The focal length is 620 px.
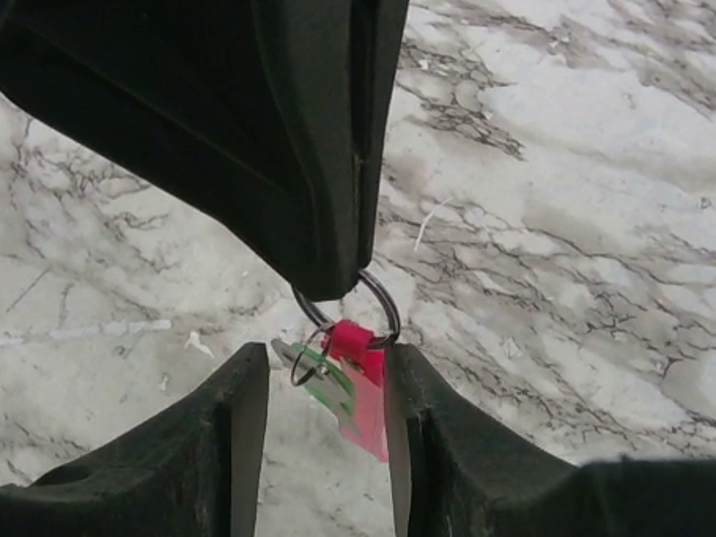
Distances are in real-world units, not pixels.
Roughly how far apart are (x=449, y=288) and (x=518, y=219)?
59 mm

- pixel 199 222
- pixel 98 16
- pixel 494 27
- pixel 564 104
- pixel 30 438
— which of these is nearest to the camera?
pixel 98 16

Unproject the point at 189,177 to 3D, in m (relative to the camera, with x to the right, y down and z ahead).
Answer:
(-0.032, -0.017, 0.118)

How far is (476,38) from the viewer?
405 mm

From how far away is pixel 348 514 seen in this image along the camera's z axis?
276 mm

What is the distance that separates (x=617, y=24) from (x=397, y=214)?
21.0 centimetres

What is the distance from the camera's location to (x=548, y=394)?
0.299 metres

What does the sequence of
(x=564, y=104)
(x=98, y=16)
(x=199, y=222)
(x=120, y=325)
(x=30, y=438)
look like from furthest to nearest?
(x=564, y=104), (x=199, y=222), (x=120, y=325), (x=30, y=438), (x=98, y=16)

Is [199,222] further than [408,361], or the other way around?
[199,222]

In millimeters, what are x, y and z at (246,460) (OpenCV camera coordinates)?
(-21, 35, 113)

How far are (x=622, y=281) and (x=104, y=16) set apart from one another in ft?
0.974

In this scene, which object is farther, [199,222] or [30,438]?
[199,222]

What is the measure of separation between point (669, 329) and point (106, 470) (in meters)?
0.305

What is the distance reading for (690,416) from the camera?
294 mm

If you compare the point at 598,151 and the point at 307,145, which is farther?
the point at 598,151

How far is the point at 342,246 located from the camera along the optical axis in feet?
0.397

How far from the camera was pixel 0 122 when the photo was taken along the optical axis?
37.8 centimetres

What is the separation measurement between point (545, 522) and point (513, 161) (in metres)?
0.338

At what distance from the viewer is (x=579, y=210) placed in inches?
13.61

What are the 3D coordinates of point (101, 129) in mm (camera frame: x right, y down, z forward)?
(-46, -25, 110)

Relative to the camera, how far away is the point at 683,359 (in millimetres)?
306

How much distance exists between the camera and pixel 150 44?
0.094 meters

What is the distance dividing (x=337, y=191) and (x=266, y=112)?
1.9cm
